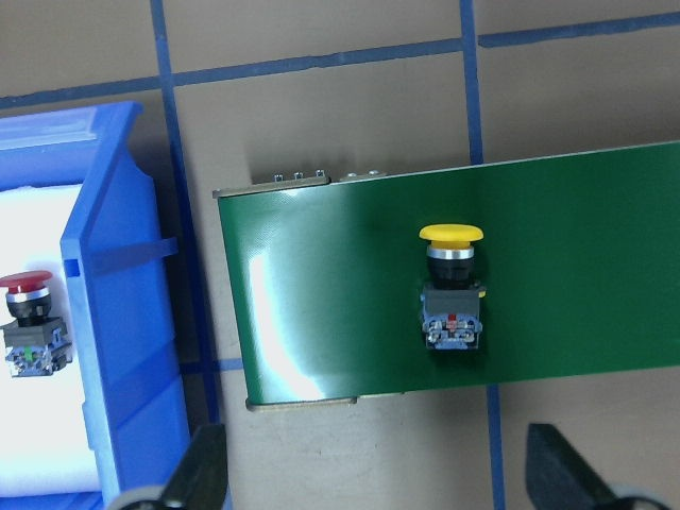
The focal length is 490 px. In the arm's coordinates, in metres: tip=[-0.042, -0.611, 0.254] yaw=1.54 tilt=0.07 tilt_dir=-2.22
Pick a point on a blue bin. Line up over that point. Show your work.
Blue bin: at (114, 250)
Spot straight below the gripper: (377, 319)
Gap right in the image ≈ -0.167 m
Gap up in the image ≈ 0.054 m
Image right, in the arm's axes = (cos(yaw), sin(yaw)) = (cos(1.54), sin(1.54)) = (0.031, 1.000)
Image up, in the arm's axes = (-sin(yaw), cos(yaw)) = (-1.000, 0.031)
Move = gap right × image right + gap up × image up = -0.167 × (0.031, 1.000) + 0.054 × (-1.000, 0.031) = (-0.059, -0.165) m
Goal = tip + move = (-0.042, -0.611) + (-0.059, -0.165) = (-0.101, -0.776) m
Length of the move = √((-0.059)² + (-0.165)²) = 0.175 m
Already lined up (within 0.02 m)? 0.175 ≥ 0.02, so no
